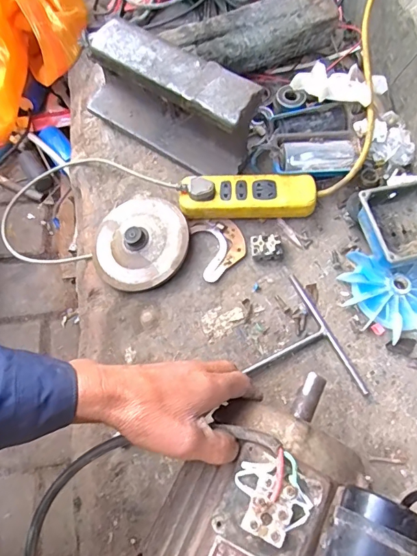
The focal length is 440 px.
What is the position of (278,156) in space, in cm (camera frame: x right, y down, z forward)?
(10.1, -17.3, 62.6)

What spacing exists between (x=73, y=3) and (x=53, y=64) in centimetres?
11.2

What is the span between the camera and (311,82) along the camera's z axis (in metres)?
0.681

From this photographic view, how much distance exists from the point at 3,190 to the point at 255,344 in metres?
0.663

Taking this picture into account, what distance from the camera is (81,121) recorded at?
2.537ft

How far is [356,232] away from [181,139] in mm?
304

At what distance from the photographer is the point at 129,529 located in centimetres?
50.3

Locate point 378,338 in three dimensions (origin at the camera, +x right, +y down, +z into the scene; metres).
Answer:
(0.219, 0.078, 0.564)

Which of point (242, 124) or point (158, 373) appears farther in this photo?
point (242, 124)

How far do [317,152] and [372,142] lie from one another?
89 mm

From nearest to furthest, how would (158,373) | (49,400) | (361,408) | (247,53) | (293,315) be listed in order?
(49,400)
(158,373)
(361,408)
(293,315)
(247,53)

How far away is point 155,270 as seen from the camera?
60.7 cm

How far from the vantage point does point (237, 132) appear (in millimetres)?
598

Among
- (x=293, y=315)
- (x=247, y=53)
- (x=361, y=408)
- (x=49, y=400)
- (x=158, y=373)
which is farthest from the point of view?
(x=247, y=53)

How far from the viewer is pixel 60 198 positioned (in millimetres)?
869

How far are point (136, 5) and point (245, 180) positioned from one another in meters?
0.445

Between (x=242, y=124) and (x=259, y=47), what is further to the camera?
(x=259, y=47)

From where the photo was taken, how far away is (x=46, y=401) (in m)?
0.299

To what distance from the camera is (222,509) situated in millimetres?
344

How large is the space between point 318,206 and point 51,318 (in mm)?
501

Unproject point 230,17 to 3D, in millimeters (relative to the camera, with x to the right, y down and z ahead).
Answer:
(35, -405, 680)

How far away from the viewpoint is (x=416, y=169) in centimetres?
64.1
